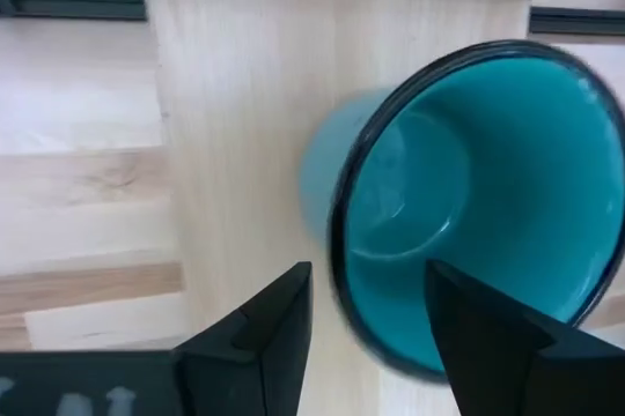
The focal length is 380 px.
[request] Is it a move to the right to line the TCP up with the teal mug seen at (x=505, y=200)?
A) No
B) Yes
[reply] B
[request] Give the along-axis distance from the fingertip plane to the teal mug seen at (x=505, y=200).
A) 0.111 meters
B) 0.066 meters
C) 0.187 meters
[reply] B
